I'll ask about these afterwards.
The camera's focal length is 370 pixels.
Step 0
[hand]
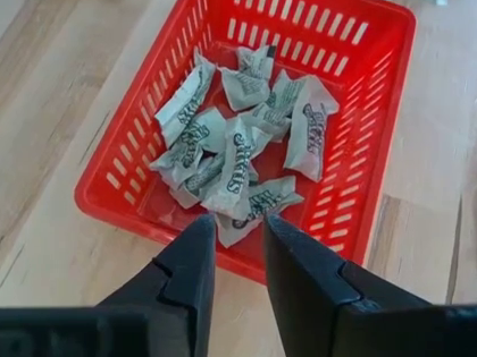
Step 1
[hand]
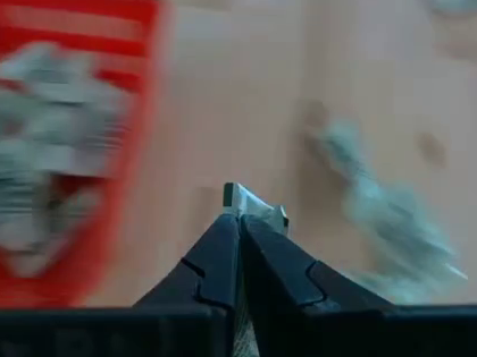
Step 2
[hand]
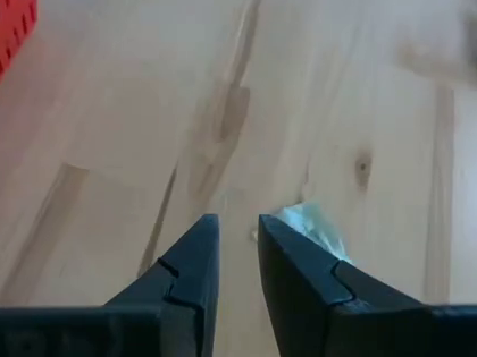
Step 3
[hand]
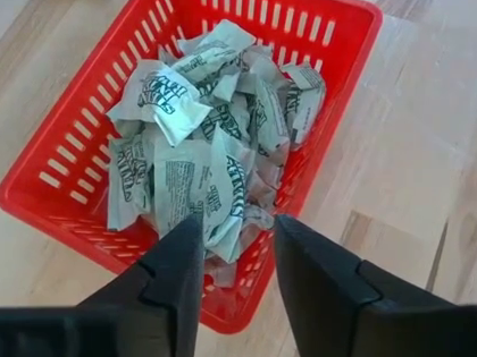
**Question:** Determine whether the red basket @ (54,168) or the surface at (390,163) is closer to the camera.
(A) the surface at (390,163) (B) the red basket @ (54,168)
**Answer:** (B) the red basket @ (54,168)

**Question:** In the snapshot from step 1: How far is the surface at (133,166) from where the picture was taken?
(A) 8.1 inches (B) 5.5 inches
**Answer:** (A) 8.1 inches

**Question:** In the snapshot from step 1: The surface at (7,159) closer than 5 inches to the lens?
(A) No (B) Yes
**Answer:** (A) No

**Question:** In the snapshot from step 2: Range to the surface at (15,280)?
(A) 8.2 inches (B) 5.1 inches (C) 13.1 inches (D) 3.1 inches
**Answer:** (B) 5.1 inches

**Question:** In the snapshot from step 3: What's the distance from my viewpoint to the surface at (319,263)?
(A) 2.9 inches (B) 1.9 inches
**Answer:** (A) 2.9 inches

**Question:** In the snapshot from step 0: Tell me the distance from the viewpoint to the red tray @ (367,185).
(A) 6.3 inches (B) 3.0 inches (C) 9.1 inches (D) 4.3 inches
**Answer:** (A) 6.3 inches

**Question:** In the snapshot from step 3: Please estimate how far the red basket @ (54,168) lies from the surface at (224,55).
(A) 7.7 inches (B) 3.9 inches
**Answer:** (B) 3.9 inches

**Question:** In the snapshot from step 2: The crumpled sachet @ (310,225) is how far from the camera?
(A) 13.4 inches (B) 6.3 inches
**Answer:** (B) 6.3 inches

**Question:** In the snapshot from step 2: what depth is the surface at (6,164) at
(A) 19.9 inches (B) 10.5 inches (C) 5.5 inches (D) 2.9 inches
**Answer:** (C) 5.5 inches

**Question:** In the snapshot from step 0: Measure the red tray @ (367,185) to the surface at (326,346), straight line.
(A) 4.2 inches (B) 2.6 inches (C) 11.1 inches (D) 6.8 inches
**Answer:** (A) 4.2 inches

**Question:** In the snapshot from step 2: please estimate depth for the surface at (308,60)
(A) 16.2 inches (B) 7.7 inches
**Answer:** (B) 7.7 inches

